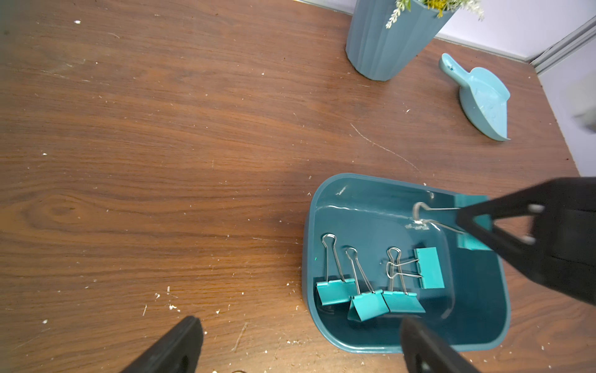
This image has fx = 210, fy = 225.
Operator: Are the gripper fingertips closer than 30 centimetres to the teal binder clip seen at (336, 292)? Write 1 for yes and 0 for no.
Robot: 1
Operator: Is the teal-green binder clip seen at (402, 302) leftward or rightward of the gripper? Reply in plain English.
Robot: In this image, the teal-green binder clip seen at (402, 302) sits on the gripper's right.
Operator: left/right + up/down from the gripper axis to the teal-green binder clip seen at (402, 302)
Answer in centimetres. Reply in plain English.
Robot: The in-plane displacement from the gripper axis to the teal-green binder clip seen at (402, 302) amounts to 13.2 centimetres right and 14.0 centimetres down.
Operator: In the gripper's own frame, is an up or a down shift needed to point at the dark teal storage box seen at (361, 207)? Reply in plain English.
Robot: In gripper coordinates, pointing straight at the dark teal storage box seen at (361, 207) requires the gripper to move down.
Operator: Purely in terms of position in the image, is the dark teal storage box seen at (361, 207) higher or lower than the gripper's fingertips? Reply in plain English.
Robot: In the image, the dark teal storage box seen at (361, 207) appears higher than the gripper's fingertips.
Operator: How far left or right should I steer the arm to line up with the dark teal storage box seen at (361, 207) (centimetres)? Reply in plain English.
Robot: The left/right gap between the gripper fingers and the dark teal storage box seen at (361, 207) measures 9.0 centimetres right.
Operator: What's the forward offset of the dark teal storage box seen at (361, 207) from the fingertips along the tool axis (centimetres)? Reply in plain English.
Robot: The fingertips would come level with the dark teal storage box seen at (361, 207) after a forward move of 19.8 centimetres.
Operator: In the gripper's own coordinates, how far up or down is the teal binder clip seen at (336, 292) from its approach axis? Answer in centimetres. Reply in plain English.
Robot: In the gripper frame, the vertical correction needed to align with the teal binder clip seen at (336, 292) is 11.5 centimetres down.
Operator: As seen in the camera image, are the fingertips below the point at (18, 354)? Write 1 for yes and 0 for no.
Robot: 0.
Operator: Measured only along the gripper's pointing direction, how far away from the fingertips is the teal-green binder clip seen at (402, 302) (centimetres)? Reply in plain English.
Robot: Depth-wise, along the approach, the teal-green binder clip seen at (402, 302) lies in front of the fingers by 11.9 centimetres.
